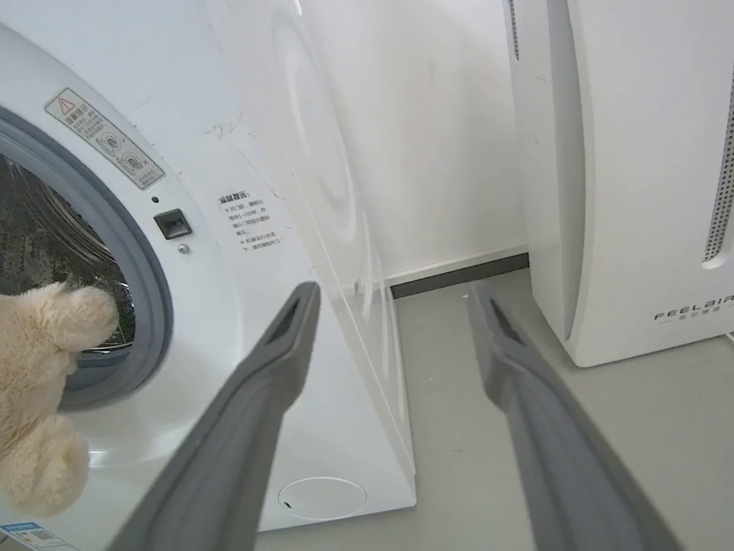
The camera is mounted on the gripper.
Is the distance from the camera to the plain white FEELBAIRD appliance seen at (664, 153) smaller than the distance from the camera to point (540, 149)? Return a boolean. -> true
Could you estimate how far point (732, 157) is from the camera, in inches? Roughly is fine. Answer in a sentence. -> In camera coordinates, point (732, 157) has a depth of 16 in.
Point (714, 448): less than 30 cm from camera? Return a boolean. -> false
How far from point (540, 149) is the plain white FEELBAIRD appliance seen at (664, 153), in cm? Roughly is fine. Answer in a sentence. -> The straight-line distance between the plain white FEELBAIRD appliance seen at (664, 153) and point (540, 149) is 15 cm.
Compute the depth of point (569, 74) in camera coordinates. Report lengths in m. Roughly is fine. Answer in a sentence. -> The z-distance from the camera to point (569, 74) is 0.40 m.
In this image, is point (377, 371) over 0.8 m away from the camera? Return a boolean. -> false
